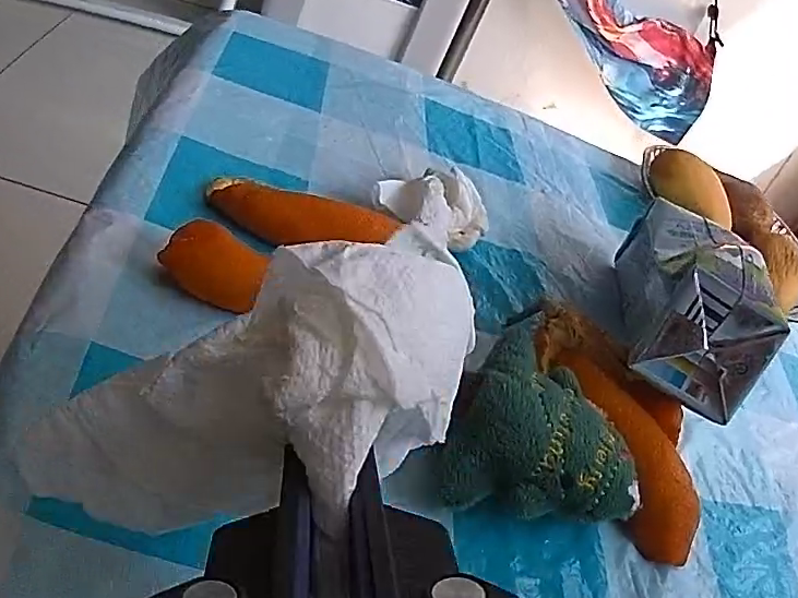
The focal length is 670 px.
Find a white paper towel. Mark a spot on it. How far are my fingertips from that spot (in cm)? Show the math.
Where the fingertips would meet: at (313, 470), depth ≈ 13.1 cm
White paper towel: at (352, 346), depth ≈ 11.0 cm
Ahead = object depth − fingertip depth = 11.0 − 13.1 = -2.1 cm
Right of the fingertips ≈ 0.6 cm
Down from the fingertips ≈ -2.6 cm
Total distance = √(ahead² + right² + down²) = √((-2.1)² + 0.6² + (-2.6)²) = 3.4 cm
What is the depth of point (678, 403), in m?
0.22
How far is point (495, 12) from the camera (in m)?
1.13
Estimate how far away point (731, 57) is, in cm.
108.6
